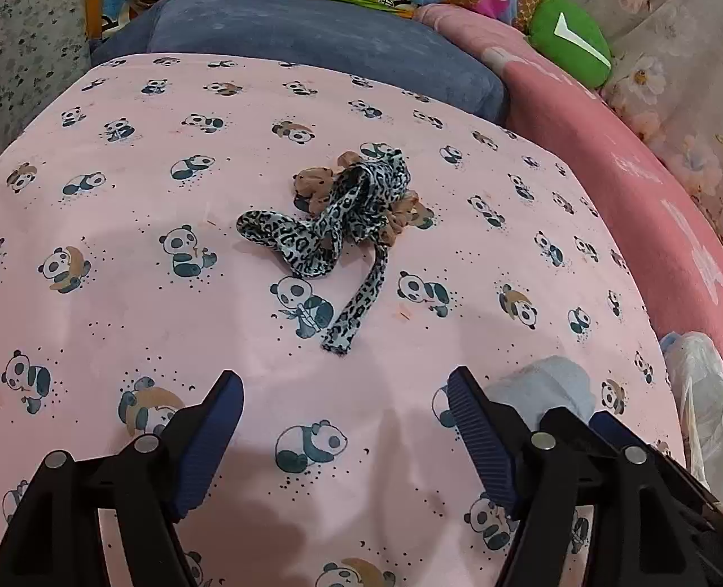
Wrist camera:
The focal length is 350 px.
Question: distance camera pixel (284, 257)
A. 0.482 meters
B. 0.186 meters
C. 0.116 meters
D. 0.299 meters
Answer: B

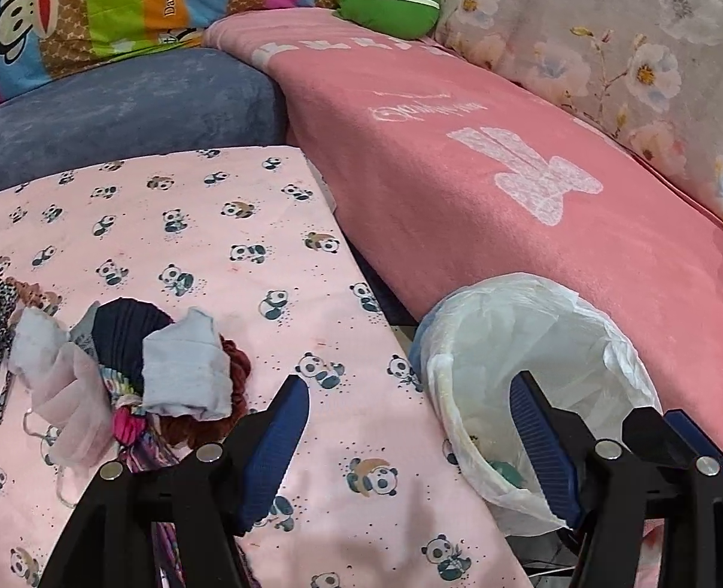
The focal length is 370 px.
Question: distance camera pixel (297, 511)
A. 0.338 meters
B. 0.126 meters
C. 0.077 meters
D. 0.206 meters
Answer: D

